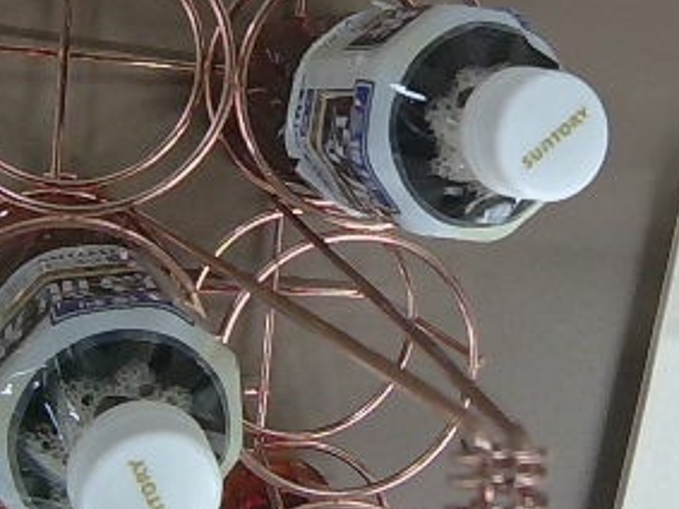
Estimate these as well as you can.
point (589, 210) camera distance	48.7 cm
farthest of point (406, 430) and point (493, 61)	point (406, 430)
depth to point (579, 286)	49.5 cm
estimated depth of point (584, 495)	51.9 cm
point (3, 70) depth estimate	42.8 cm
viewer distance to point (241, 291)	46.2 cm
